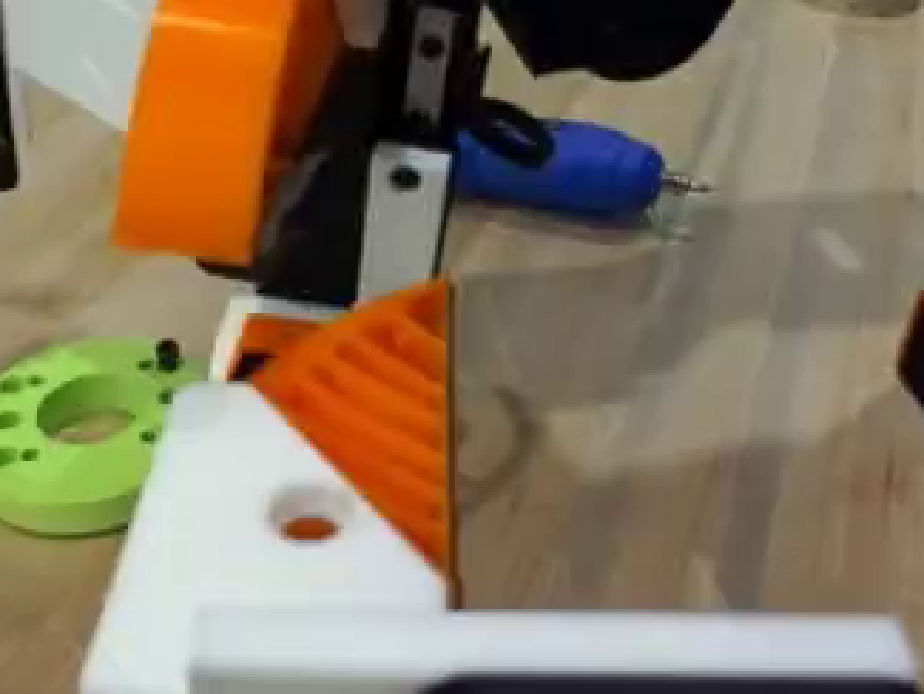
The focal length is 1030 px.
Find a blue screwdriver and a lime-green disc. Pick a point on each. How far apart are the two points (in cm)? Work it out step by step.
Blue screwdriver: at (606, 177), depth ≈ 50.4 cm
Lime-green disc: at (63, 419), depth ≈ 39.0 cm
Offset across the image ≈ 24.4 cm
Depth offset = 50.4 − 39.0 = 11.4 cm
Straight-line distance = √(offset across the image² + depth offset²) = √(24.4² + 11.4²) = 26.9 cm
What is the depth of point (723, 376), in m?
0.43
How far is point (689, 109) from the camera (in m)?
0.64
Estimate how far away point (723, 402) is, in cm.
42.0
